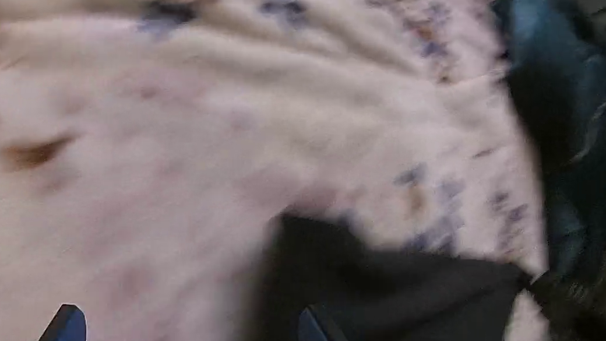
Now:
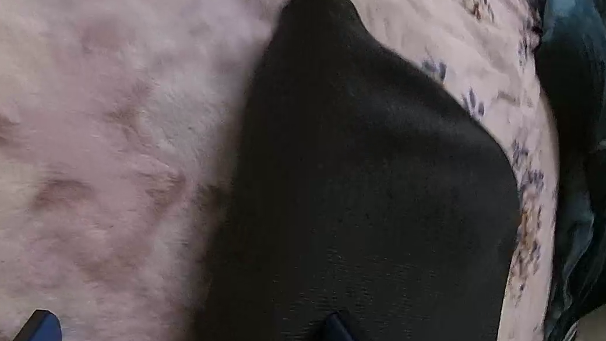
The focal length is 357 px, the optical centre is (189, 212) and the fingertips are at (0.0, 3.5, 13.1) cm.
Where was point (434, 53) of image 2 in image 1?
[410, 161]
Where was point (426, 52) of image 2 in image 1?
[403, 166]
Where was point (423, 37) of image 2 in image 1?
[400, 150]
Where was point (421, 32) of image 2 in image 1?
[398, 145]
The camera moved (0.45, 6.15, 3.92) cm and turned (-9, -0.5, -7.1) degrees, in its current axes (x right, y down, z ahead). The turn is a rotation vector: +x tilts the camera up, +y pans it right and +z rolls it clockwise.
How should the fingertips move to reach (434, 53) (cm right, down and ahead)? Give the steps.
Same point in image 1: (410, 161)
Lens distortion: too large to triangulate
Estimated depth ≈ 20.1 cm
Right of the camera ≈ 18.4 cm
Down from the camera ≈ -11.9 cm
Offset = (right, down, depth) - fingertips = (18.4, -11.9, 20.1) - (0.0, 3.5, 13.1) = (18.4, -15.4, 7.0) cm
Is that point where the fingertips would close? no
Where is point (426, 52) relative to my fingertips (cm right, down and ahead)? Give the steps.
Same point in image 1: (403, 166)
Lens distortion: too large to triangulate
Estimated depth ≈ 19.5 cm
Right of the camera ≈ 17.1 cm
Down from the camera ≈ -11.5 cm
Offset = (right, down, depth) - fingertips = (17.1, -11.5, 19.5) - (0.0, 3.5, 13.1) = (17.1, -15.0, 6.4) cm
Is that point where the fingertips would close? no
